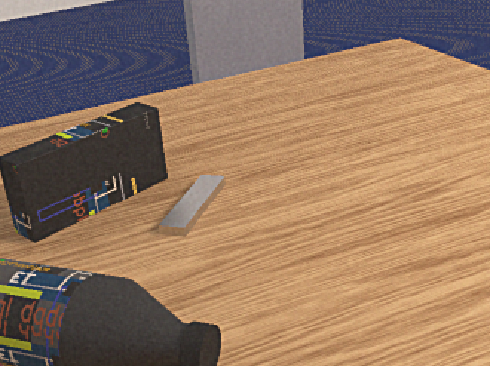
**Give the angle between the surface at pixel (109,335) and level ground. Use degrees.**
58

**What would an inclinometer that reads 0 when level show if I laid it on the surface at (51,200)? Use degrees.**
90

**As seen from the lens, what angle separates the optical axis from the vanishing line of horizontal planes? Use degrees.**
26

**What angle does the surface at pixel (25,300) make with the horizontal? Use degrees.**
33

